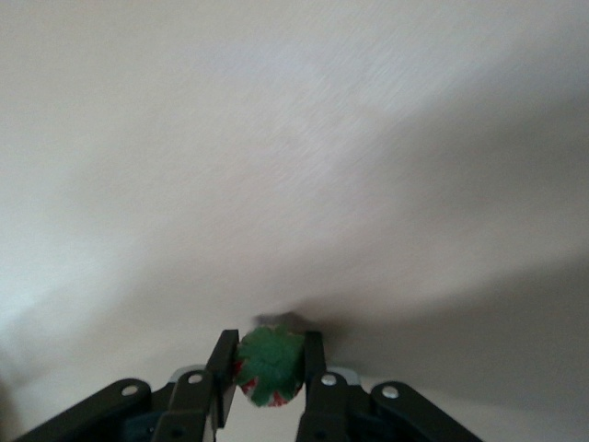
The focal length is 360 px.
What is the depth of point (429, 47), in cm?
11.2
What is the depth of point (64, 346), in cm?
24.3
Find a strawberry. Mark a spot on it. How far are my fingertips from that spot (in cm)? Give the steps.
Where the fingertips would meet: at (273, 352), depth ~ 16.4 cm
Strawberry: at (271, 365), depth ~ 13.2 cm
Ahead = object depth - fingertip depth = 13.2 - 16.4 = -3.2 cm
Right of the fingertips ~ 0.1 cm
Down from the fingertips ~ -0.7 cm
Distance = sqrt(ahead**2 + right**2 + down**2) = sqrt((-3.2)**2 + 0.1**2 + (-0.7)**2) = 3.3 cm
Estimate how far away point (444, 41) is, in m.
0.11
